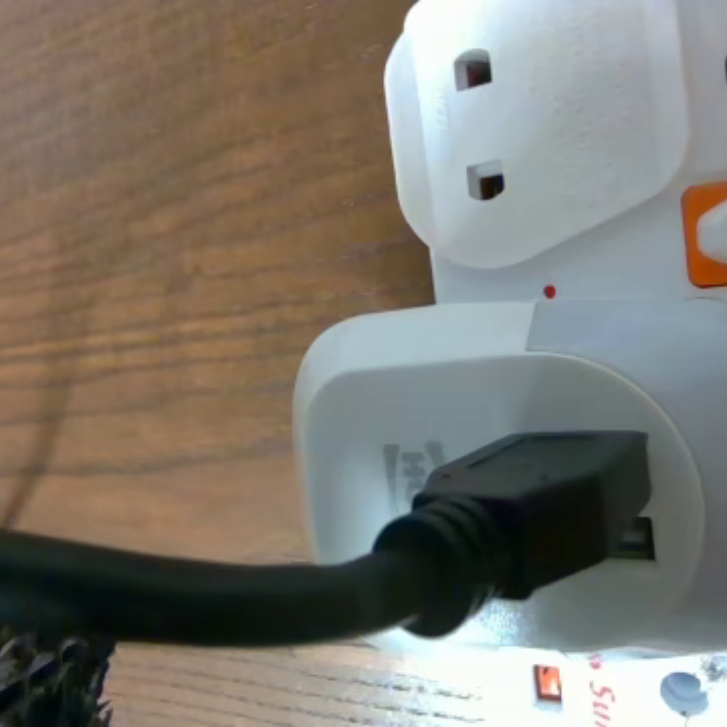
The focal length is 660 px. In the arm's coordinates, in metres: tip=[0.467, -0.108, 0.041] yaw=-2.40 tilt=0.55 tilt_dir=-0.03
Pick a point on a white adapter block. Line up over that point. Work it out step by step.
White adapter block: pixel (433, 380)
Spot straight below the gripper: (509, 508)
Offset right in the image ≈ 0.007 m (as if seen from straight overhead; perspective puts the point's pixel left of the landing spot)
Offset up in the image ≈ 0.033 m
Image right, in the arm's axes = (cos(yaw), sin(yaw)) = (cos(-2.40), sin(-2.40)) = (-0.737, -0.675)
Image up, in the arm's axes = (-sin(yaw), cos(yaw)) = (0.675, -0.737)
Move = offset right × image right + offset up × image up = 0.007 × (-0.737, -0.675) + 0.033 × (0.675, -0.737) = (0.017, -0.029) m
Goal = tip + move = (0.467, -0.108) + (0.017, -0.029) = (0.484, -0.137) m
Length of the move = √(0.017² + (-0.029)²) = 0.034 m
Lined up to begin with (within 0.02 m)? 0.034 ≥ 0.02, so no
